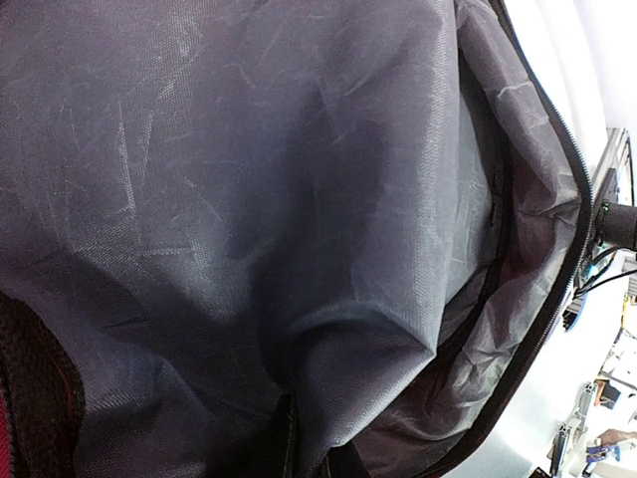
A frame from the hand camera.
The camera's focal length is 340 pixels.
From where the picture was taken, pixel 547,85 is about 0.268 m away.
The scene depth at pixel 260,458 is 0.060 m.
From the lens, pixel 152,280 is about 0.099 m away.
Pixel 485,17 lies at roughly 0.151 m from the camera.
